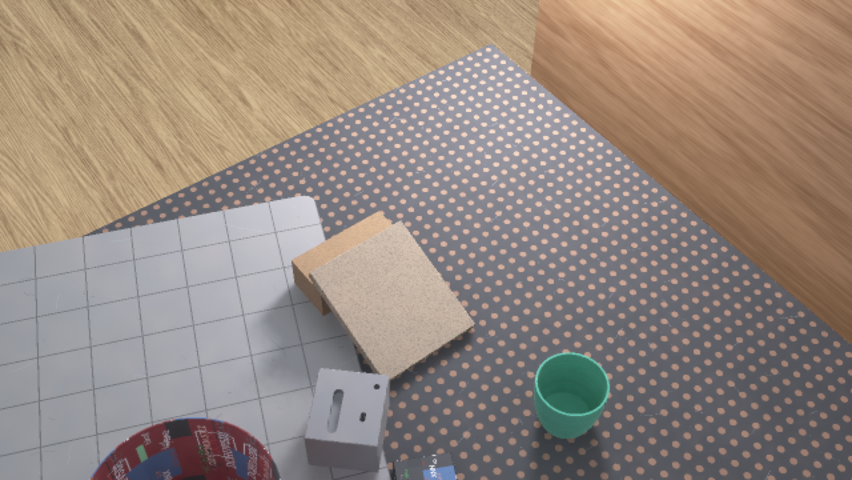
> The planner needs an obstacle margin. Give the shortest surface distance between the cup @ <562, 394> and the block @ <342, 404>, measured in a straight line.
Around 12.3 cm.
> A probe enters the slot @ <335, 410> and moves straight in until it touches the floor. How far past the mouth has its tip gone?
Around 0.6 cm.
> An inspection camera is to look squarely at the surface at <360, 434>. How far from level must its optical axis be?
Around 90°.
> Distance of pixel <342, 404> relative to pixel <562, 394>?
Around 19.8 cm.
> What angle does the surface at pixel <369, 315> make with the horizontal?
Around 20°.
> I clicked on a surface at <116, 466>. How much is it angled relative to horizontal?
Around 85°.
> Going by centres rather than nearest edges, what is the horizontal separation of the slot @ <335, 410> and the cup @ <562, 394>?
Around 19.7 cm.
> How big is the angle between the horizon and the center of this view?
Around 50°.
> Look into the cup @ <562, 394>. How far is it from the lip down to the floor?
Around 5.0 cm.
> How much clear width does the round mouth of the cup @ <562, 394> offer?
Around 5.8 cm.
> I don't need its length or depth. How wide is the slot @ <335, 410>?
Around 0.8 cm.
